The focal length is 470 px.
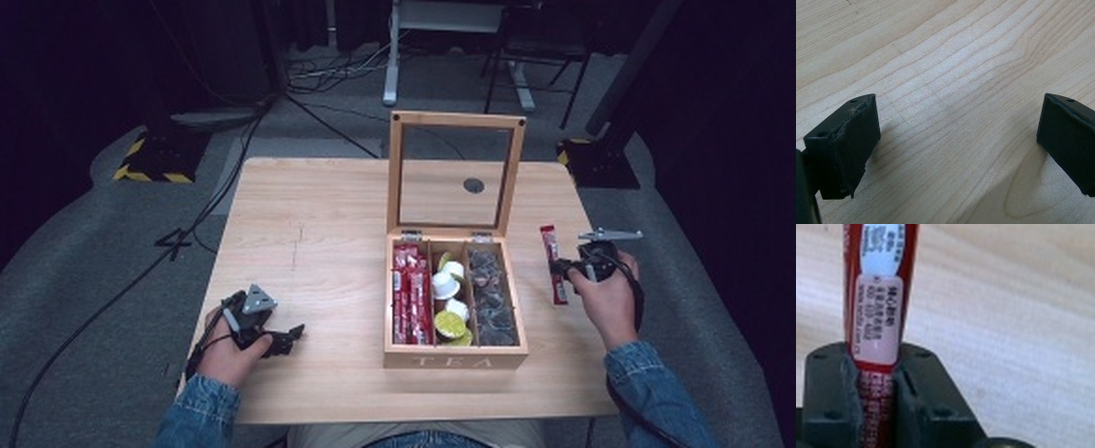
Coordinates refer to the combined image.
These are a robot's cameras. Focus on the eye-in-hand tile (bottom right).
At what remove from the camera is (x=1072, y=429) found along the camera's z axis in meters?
0.16

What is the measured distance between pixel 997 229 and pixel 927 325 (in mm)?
53

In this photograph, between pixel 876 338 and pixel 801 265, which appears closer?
pixel 876 338

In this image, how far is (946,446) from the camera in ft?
0.25

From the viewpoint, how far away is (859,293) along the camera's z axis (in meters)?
0.09

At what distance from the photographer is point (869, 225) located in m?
0.09

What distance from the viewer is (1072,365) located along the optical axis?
0.17m

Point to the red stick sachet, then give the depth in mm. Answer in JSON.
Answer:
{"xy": [886, 252], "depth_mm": 86}

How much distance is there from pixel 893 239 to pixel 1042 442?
0.10 m

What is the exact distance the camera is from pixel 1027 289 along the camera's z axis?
0.612ft

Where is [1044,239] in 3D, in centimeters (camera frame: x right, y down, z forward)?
(3.7, -3.8, 19.8)

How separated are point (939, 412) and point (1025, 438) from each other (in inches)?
3.53

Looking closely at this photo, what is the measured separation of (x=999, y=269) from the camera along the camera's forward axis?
0.621 feet

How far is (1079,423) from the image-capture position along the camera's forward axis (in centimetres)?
16.5

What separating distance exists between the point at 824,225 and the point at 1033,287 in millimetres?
87

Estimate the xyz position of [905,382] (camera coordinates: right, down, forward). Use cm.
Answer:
(-0.8, 0.9, 8.9)
